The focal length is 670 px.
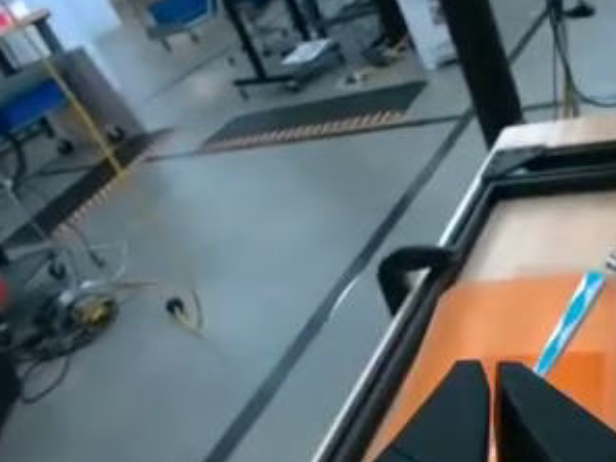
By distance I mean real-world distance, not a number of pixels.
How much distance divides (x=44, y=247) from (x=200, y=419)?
1.833 metres

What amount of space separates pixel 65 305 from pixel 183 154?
159.9 centimetres

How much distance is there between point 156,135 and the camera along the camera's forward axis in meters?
5.049

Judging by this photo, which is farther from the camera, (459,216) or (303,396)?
(303,396)

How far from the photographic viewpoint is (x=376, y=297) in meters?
2.252

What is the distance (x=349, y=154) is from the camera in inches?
134.34

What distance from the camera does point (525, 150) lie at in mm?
729

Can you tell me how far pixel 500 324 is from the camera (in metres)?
0.485

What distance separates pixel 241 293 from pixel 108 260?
1.049 meters

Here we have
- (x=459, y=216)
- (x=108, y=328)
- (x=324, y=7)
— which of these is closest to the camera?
(x=459, y=216)

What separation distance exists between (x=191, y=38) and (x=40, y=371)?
15.026ft

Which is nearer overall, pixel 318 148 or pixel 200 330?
pixel 200 330

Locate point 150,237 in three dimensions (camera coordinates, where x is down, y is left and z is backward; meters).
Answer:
(0.036, 0.754, -3.497)

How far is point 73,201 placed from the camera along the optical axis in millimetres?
4260

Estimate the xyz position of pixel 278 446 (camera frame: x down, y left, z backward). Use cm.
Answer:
(58.4, 7.5, -182.8)

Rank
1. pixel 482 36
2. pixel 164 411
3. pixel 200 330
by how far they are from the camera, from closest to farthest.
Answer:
1. pixel 482 36
2. pixel 164 411
3. pixel 200 330

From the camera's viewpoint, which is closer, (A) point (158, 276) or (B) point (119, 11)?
(A) point (158, 276)

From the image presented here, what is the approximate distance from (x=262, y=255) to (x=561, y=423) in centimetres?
278.9

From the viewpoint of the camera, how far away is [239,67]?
18.110ft

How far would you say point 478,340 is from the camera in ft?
1.630

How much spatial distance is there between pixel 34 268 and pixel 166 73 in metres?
3.035

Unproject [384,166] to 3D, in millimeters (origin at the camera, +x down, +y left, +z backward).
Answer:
(-297, -362, -3130)

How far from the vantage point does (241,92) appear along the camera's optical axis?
514.5 cm
